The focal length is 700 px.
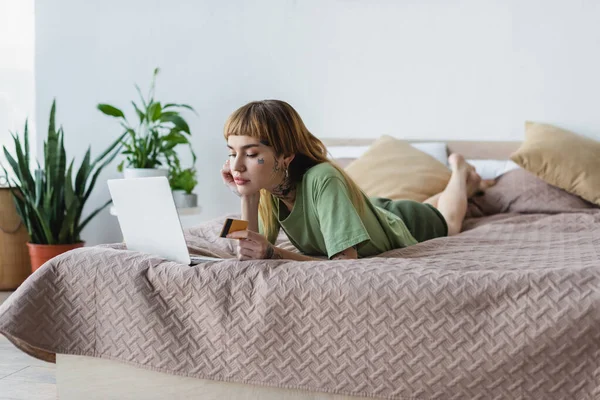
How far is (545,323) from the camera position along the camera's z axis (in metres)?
1.32

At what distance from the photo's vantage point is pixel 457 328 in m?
1.36

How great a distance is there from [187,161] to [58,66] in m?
0.94

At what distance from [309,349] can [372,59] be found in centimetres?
242

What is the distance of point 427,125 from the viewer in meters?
3.57

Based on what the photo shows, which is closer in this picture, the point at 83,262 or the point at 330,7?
the point at 83,262

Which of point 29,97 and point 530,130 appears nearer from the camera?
point 530,130

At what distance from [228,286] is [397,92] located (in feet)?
7.56

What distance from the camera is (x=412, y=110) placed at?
3584 mm

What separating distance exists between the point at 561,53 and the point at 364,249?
6.39 ft

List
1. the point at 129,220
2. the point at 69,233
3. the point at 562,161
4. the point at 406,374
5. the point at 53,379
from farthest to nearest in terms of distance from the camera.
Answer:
1. the point at 69,233
2. the point at 562,161
3. the point at 53,379
4. the point at 129,220
5. the point at 406,374

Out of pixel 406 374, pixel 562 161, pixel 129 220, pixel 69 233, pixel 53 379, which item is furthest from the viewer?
pixel 69 233

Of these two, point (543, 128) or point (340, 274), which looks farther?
point (543, 128)

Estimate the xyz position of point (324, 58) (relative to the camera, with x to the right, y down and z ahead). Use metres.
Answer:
(0.13, -0.74, 3.69)

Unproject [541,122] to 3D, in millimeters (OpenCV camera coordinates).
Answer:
(1165, -374, 3400)

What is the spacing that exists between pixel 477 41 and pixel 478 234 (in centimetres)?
142

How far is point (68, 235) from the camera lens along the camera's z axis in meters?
3.55

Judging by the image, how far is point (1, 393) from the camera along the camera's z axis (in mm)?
2094

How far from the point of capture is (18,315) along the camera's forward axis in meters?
1.58

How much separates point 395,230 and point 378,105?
5.36 feet

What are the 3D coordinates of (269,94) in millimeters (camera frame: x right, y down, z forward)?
(-164, -566, 3783)

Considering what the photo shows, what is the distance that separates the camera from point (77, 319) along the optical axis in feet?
5.26

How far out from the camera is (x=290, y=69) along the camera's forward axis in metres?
3.75
